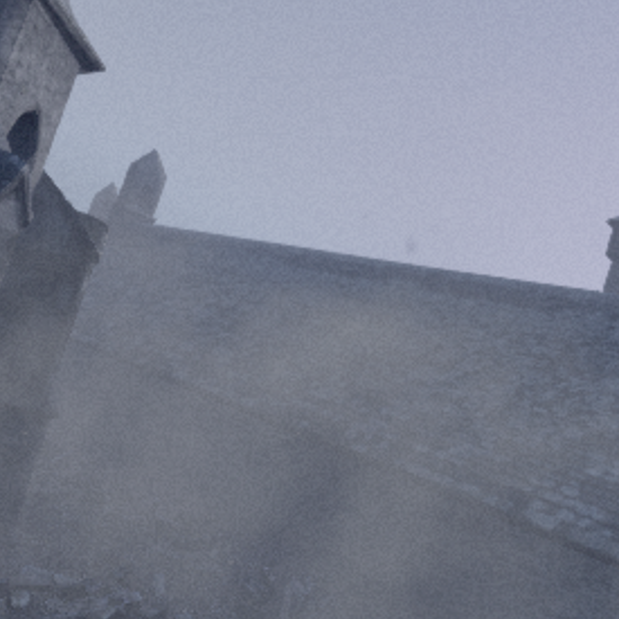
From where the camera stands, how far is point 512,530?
12851 millimetres

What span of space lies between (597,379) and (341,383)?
21.5 ft

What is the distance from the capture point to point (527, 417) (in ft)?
50.4

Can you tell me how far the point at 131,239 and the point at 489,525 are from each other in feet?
92.2

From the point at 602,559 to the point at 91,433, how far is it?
1776 cm

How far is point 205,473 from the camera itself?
64.7ft

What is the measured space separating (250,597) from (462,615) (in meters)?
4.21

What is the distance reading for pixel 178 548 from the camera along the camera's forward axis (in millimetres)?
14021

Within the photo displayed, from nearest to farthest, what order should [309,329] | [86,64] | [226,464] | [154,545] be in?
[86,64]
[154,545]
[226,464]
[309,329]

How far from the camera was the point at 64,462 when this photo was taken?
1819 cm

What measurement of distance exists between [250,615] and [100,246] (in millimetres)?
6323

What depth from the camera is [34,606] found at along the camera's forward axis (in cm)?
950

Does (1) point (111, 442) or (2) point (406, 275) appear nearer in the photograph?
(1) point (111, 442)

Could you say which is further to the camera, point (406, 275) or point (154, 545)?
point (406, 275)

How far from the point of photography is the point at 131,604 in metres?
9.84

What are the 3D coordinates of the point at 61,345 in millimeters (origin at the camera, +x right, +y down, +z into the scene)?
(-3755, 623, 11858)

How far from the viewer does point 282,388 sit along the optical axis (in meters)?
19.6

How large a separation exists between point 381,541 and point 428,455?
6.77 feet

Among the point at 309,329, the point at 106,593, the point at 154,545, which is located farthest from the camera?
the point at 309,329

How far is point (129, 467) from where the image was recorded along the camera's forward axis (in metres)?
21.8

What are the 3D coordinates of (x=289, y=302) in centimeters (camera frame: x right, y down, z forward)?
(-54, -14, 2544)

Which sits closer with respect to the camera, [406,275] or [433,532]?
[433,532]

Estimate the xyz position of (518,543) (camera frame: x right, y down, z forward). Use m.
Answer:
(3.91, 4.36, 12.66)
